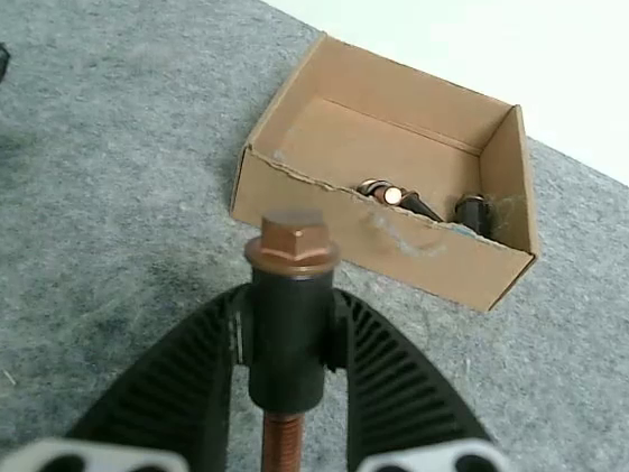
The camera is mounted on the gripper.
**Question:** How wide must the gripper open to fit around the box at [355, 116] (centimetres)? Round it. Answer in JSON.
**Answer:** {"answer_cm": 15}

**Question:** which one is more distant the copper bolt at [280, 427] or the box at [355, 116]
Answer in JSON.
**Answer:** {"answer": "box"}

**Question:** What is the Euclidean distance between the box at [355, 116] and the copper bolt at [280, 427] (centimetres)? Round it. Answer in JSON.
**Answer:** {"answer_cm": 29}

